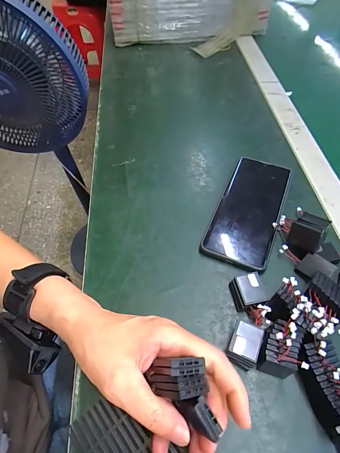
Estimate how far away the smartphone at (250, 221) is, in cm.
34.4
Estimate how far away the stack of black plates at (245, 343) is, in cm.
25.1
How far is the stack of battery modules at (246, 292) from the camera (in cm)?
28.2
